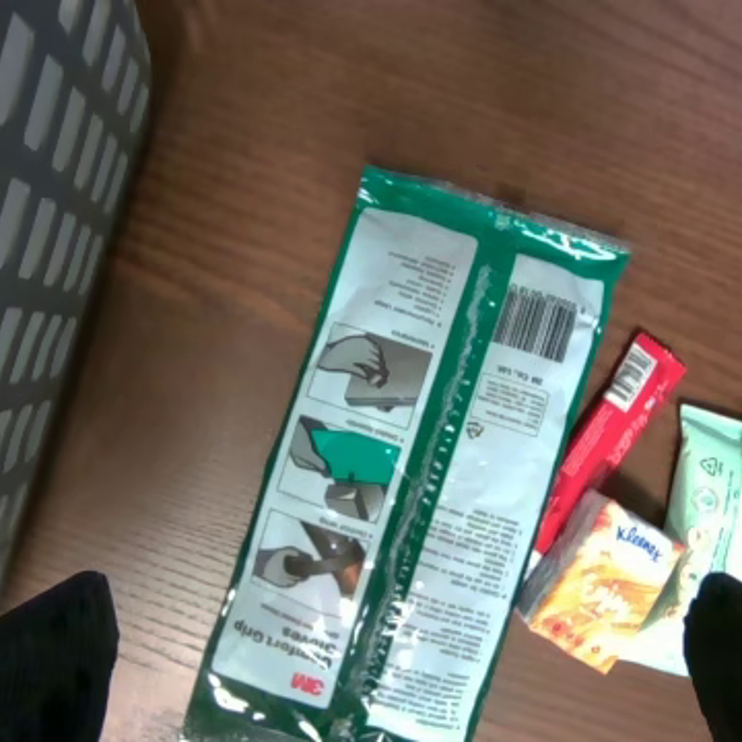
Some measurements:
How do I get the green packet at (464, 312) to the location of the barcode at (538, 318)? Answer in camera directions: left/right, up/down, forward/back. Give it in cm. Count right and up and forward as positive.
3.6, -0.3, 0.2
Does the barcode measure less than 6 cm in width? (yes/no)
Yes
